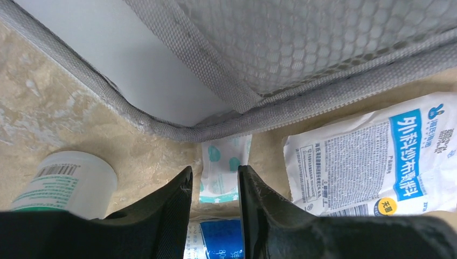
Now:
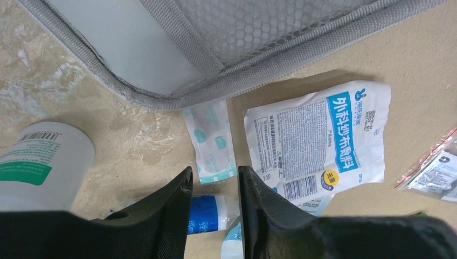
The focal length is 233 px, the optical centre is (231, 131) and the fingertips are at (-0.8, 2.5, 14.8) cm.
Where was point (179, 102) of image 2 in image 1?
[205, 133]
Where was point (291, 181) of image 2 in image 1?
[337, 210]
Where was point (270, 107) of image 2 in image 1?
[316, 133]
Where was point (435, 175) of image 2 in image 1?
out of view
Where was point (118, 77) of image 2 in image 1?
[134, 106]
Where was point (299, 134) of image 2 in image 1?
[351, 161]
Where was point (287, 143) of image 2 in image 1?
[335, 172]
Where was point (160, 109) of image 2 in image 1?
[183, 141]
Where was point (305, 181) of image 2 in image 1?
[354, 210]
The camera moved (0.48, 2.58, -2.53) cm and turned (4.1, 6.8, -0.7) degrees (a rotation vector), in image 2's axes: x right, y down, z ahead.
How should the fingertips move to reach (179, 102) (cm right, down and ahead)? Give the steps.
Same point in image 1: (205, 133)
Lens distortion: small
With the camera's turn undone = (205, 133) rotated by (-4.1, -6.8, 0.7) degrees = (176, 149)
Disparity in y = 149 − 102 = 47 px
Pixels from centre = 149 − 131 = 18 px
Depth = (focal length × move down − pixels from centre × move ahead) / disparity = (233 × 2.58 − 18 × (-2.53)) / 47 = (601.14 − (-45.54)) / 47 = 646.68 / 47 = 13.8 cm
Right of the camera = (x − centre x) × depth / focal length = (179 − 231) × 13.8 / 233 = -3.1 cm
Down from the camera = (y − centre y) × depth / focal length = (102 − 131) × 13.8 / 233 = -1.7 cm
From the fingertips = (right, down, depth) − fingertips = (-3.1, -1.7, 13.8) − (-0.8, 2.5, 14.8) = (-2.3, -4.2, -1.0) cm
Would the fingertips close on that exact spot? no
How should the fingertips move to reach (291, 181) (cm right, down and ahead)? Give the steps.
Same point in image 1: (337, 210)
Lens distortion: small
With the camera's turn undone = (337, 210) rotated by (-4.1, -6.8, 0.7) degrees = (306, 226)
Disparity in y = 226 − 181 = 45 px
Pixels from centre = 226 − 131 = 95 px
Depth = (focal length × move down − pixels from centre × move ahead) / disparity = (233 × 2.58 − 95 × (-2.53)) / 45 = (601.14 − (-240.35)) / 45 = 841.49 / 45 = 18.7 cm
Right of the camera = (x − centre x) × depth / focal length = (291 − 231) × 18.7 / 233 = 4.8 cm
Down from the camera = (y − centre y) × depth / focal length = (181 − 131) × 18.7 / 233 = 4.0 cm
From the fingertips = (right, down, depth) − fingertips = (4.8, 4.0, 18.7) − (-0.8, 2.5, 14.8) = (5.6, 1.5, 3.9) cm
Would the fingertips close on that exact spot? no
